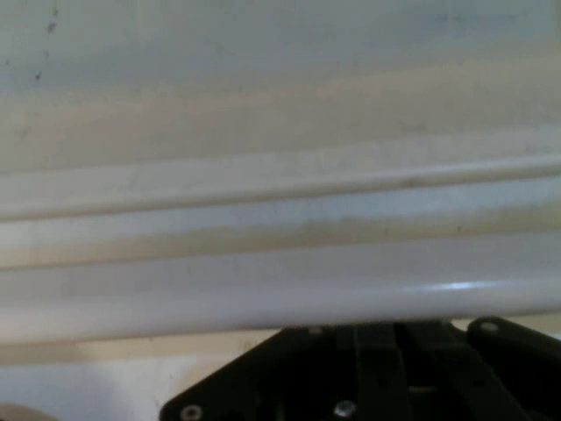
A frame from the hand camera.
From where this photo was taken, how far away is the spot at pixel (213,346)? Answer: 26.7 cm
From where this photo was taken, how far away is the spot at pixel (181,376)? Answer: 26.7 cm
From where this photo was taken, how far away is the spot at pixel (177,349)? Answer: 26.9 cm
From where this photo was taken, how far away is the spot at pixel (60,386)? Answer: 27.2 cm
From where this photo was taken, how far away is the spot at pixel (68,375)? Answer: 27.2 cm
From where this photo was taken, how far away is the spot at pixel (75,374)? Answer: 27.2 cm
